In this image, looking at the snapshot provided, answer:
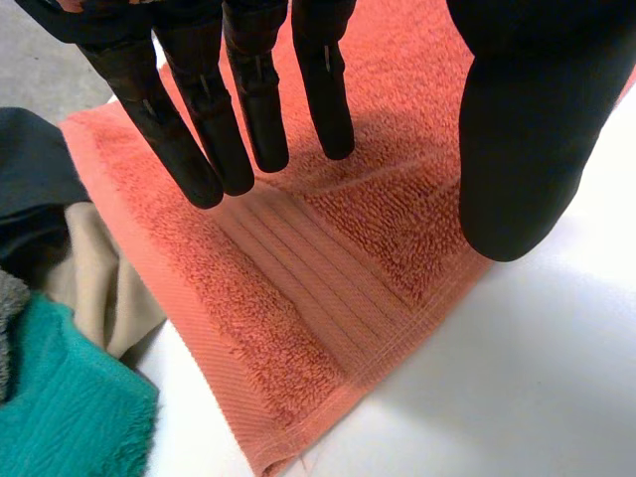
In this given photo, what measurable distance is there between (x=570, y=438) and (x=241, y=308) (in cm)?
11.6

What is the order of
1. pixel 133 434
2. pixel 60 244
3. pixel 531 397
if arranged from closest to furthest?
pixel 531 397 → pixel 133 434 → pixel 60 244

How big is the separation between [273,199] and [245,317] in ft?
0.193

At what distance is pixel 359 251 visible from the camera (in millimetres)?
156

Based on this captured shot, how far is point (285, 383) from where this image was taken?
0.137 meters

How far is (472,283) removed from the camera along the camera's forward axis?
135 mm

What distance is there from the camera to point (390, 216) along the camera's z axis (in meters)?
0.159

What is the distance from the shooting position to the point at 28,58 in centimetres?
47.1

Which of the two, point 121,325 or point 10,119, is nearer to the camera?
point 121,325

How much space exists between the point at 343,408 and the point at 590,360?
0.248 ft

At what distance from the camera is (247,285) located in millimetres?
163

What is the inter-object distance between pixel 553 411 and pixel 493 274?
4.5 cm

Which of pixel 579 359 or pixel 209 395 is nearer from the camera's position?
pixel 579 359

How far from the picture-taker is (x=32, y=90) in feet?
1.574

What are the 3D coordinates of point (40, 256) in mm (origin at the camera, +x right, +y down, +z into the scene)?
(-182, 10, 253)

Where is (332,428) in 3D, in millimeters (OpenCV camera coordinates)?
(4, 62, 129)

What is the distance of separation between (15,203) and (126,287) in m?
0.107

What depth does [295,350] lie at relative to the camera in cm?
14.3

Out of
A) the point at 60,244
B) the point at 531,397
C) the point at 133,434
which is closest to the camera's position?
the point at 531,397

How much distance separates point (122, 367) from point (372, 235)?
4.76 inches

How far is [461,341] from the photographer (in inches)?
5.00

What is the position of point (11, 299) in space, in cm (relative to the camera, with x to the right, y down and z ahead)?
(-16.9, 3.2, 21.2)

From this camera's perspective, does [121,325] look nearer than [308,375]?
No
